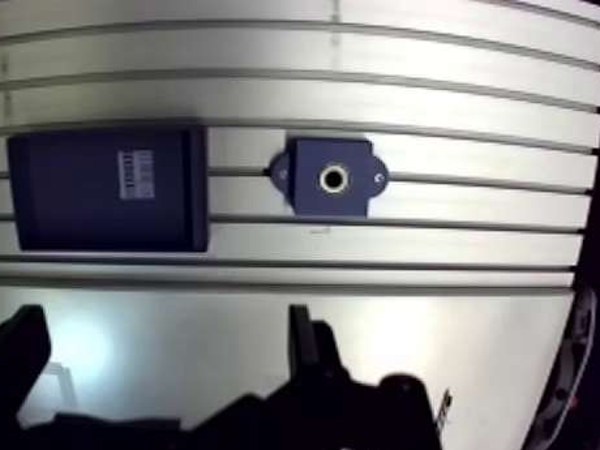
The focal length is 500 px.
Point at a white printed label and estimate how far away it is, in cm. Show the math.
Pixel: (133, 161)
Endpoints: (135, 150), (137, 198)
Span in pixels = √((137 - 135)² + (198 - 150)²) = 48 px
Physical span ≈ 5.0 cm
Distance = focal length × physical span / span in pixels = 500 × 5.0 / 48 = 52.1 cm
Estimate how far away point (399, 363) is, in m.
0.574
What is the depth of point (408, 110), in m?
0.474
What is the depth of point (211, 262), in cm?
54.1
